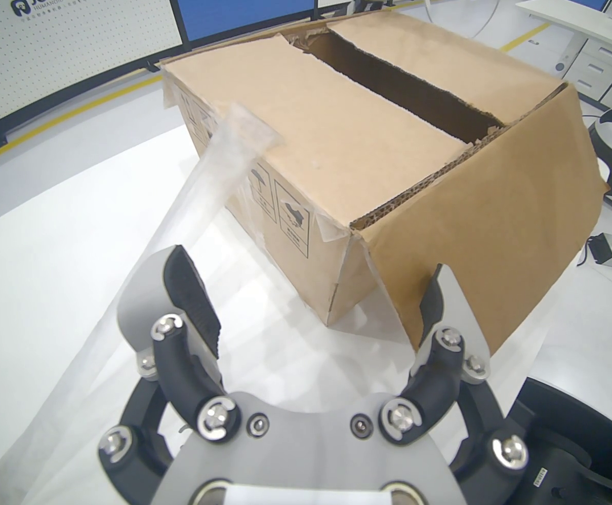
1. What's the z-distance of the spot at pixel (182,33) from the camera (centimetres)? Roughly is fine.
186 cm
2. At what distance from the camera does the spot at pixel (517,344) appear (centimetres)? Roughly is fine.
23 cm
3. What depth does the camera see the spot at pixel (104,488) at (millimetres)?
178 mm
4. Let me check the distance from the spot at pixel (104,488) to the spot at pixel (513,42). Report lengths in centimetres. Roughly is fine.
440 cm
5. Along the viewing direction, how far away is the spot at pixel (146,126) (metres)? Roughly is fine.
1.51 m
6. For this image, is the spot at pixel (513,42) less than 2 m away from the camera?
no
